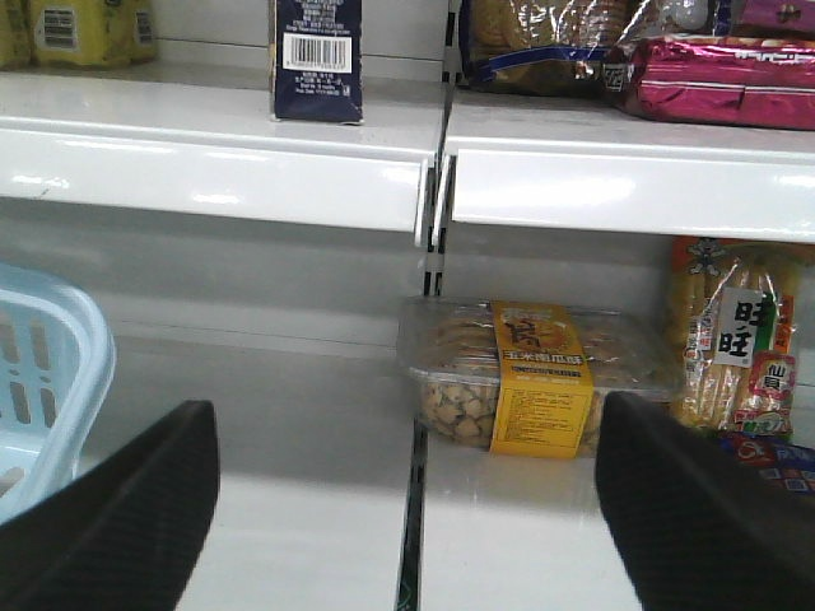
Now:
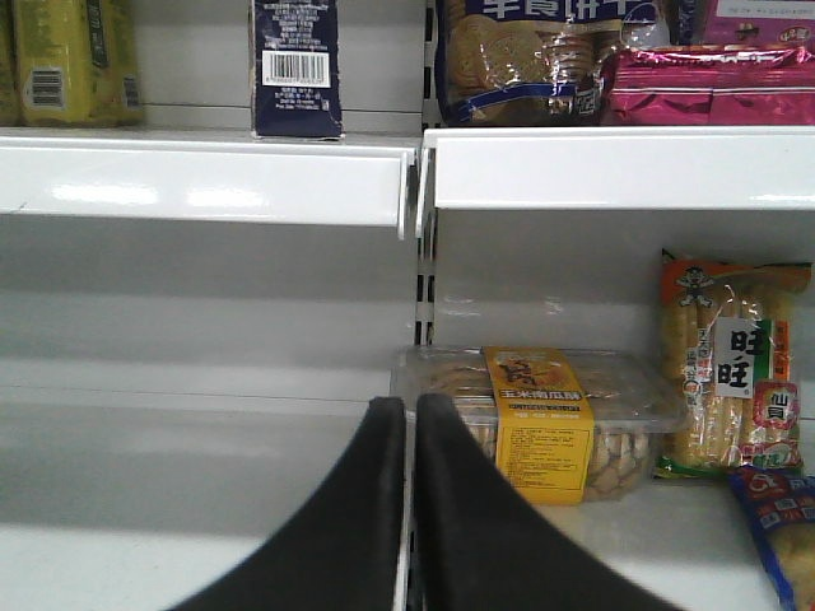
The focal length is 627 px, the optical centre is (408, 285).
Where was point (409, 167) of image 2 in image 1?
[428, 170]
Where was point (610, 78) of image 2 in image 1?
[641, 66]
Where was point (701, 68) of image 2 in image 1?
[735, 64]
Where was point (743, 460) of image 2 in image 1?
[734, 425]
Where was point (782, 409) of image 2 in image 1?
[778, 380]
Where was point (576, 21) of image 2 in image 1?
out of view
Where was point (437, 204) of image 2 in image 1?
[455, 217]
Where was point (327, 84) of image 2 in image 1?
[349, 70]
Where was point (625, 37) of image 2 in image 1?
[661, 2]
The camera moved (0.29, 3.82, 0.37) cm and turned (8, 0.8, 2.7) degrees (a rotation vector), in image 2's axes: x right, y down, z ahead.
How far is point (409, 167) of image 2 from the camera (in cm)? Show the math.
Match in image 1: (428, 170)
Lens distortion: small
Without the rotation = (428, 170) rotated by (-8, -0.8, -2.7) degrees = (416, 258)
Parallax in y = 258 − 167 = 91 px
Pixels from centre = 258 − 285 = -27 px
Depth = (focal length × move down − pixels from centre × move ahead) ÷ parallax = (627 × 3.82 − (-27) × 0.37) ÷ 91 = (2395.14 − (-9.99)) ÷ 91 = 2405.13 ÷ 91 = 26.4 cm
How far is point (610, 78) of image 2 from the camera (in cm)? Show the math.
Match in image 1: (641, 66)
Lens distortion: small
Without the rotation = (641, 66) rotated by (-8, -0.8, -2.7) degrees = (614, 151)
Parallax in y = 151 − 78 = 73 px
Pixels from centre = 151 − 285 = -134 px
Depth = (focal length × move down − pixels from centre × move ahead) ÷ parallax = (627 × 3.82 − (-134) × 0.37) ÷ 73 = (2395.14 − (-49.58)) ÷ 73 = 2444.72 ÷ 73 = 33.5 cm
